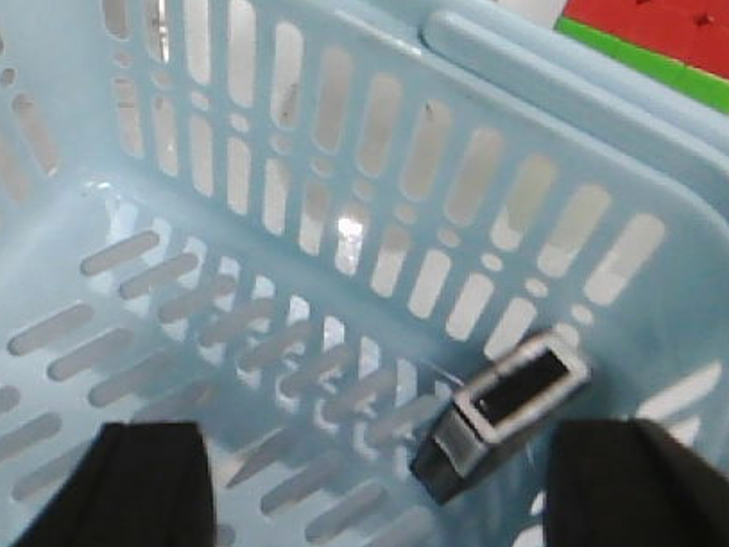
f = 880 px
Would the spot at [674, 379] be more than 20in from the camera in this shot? No
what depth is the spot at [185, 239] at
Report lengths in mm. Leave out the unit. 416
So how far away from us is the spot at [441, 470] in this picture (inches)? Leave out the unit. 13.9
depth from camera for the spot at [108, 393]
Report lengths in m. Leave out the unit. 0.381
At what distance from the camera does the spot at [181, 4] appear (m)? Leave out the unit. 0.310
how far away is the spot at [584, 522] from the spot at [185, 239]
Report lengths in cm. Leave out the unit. 34.0
